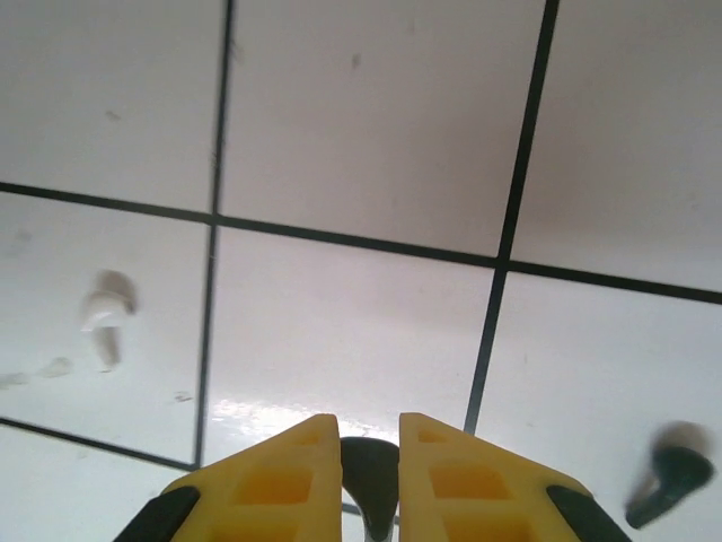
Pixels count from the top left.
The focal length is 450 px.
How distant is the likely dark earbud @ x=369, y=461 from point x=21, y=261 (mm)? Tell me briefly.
Around 164 mm, point to point.
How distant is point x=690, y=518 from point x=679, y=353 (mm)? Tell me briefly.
Around 56 mm, point to point.
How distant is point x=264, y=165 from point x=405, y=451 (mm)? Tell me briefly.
Around 109 mm, point to point.
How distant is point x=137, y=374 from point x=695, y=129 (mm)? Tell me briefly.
Around 206 mm, point to point.
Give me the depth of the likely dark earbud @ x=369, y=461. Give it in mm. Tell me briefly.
I'd say 95 mm.
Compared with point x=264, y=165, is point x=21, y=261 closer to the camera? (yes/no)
No
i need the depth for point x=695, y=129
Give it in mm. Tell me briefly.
Looks like 126 mm.
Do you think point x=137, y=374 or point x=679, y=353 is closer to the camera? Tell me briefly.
Looks like point x=679, y=353.
